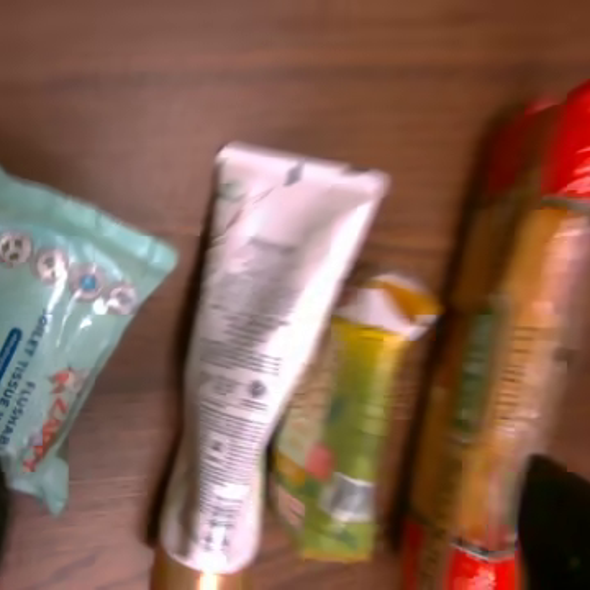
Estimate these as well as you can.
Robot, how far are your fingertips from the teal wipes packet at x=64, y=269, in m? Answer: Around 0.145 m, I'd say.
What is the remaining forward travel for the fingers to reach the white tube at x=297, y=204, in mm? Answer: 164 mm in the pointing direction.
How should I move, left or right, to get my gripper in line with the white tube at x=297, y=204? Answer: It's right for the white tube at x=297, y=204.
